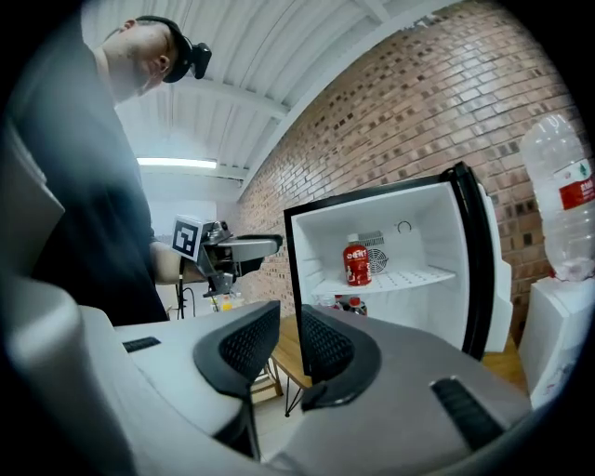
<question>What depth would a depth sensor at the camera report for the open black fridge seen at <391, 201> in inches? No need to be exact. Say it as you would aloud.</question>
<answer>eleven inches</answer>
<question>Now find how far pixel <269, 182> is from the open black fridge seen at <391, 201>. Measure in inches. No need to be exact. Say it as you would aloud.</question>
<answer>sixty-eight inches</answer>
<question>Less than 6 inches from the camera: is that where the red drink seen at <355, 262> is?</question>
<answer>nope</answer>
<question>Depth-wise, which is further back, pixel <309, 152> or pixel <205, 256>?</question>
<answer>pixel <309, 152></answer>
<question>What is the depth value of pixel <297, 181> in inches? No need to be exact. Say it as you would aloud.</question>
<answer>fifty-one inches</answer>
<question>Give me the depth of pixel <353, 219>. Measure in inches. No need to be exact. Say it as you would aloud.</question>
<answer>fifteen inches</answer>
